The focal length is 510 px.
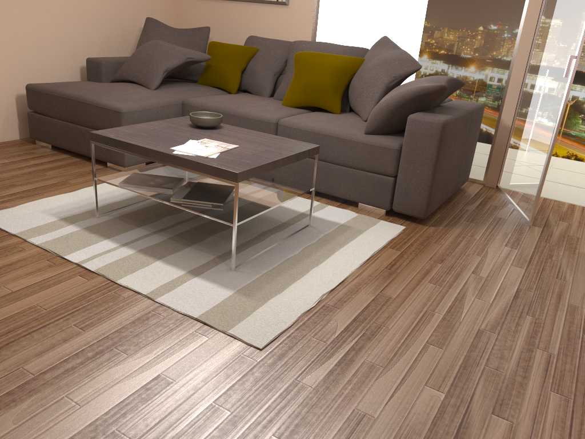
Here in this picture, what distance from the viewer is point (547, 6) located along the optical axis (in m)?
3.99

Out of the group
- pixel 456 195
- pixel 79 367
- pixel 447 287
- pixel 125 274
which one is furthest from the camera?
pixel 456 195

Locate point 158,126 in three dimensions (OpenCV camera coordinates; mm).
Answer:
(-879, -613, 3324)

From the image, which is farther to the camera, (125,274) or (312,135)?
(312,135)

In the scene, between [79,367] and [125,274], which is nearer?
[79,367]

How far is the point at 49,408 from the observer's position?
67.8 inches

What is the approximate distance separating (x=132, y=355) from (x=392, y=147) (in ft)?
7.44

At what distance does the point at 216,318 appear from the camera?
2.30 metres

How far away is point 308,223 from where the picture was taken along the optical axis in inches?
134

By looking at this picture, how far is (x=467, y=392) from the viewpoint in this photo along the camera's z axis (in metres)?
1.99

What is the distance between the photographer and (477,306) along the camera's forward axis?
103 inches

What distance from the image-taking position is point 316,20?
514 centimetres

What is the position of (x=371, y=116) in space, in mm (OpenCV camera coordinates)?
(562, -734, 3624)

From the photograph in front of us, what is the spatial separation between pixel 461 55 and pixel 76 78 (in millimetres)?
3754

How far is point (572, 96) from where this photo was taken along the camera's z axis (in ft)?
25.9

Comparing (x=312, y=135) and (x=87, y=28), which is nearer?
(x=312, y=135)

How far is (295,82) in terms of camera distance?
4.41m

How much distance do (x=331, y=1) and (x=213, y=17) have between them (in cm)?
148

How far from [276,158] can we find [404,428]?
1.59 m

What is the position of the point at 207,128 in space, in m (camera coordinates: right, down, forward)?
(-0.56, -0.60, 3.37)

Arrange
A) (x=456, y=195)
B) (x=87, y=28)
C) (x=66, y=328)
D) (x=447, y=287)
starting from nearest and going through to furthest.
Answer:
1. (x=66, y=328)
2. (x=447, y=287)
3. (x=456, y=195)
4. (x=87, y=28)

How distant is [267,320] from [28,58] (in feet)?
12.6

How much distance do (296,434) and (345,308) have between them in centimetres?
87
